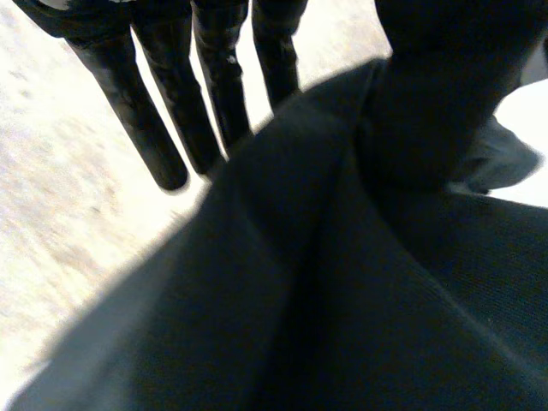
**how far away is the spot at x=129, y=222 from the camera in this shot
(in cm) No need to be exact. Format: JSON**
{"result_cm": 59}

**Depth to the spot at x=98, y=200, please. (in cm) No need to be exact. Format: JSON**
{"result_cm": 56}

**From this vantage point, how far off is the spot at x=38, y=265, in cm? No need to be exact. Format: JSON**
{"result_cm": 50}

**Guess how far the spot at x=19, y=114 is from the lens. (in cm) No need to be exact. Format: JSON**
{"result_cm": 50}

**Depth of the spot at x=126, y=172 from the viewer, in cm? No need to be exact. Format: JSON**
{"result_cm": 59}

